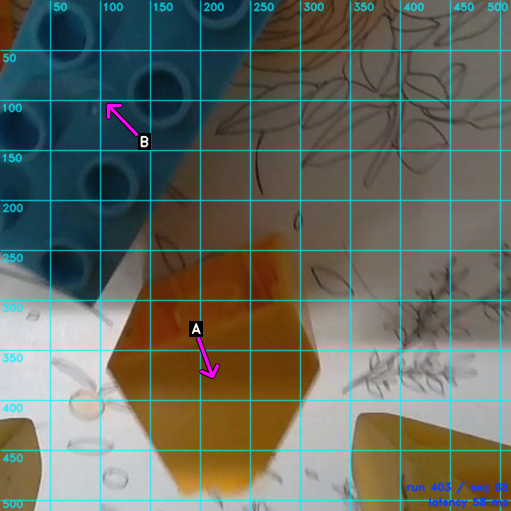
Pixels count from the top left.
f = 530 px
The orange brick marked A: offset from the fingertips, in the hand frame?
That's 0.2 cm to the right, 1.8 cm up and 0.4 cm back.
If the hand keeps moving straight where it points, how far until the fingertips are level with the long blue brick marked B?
Roughly 1.2 cm ahead of the tips.
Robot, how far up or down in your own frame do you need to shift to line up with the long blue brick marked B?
Go 5.6 cm up.
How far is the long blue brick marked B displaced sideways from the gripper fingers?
1.4 cm to the left.
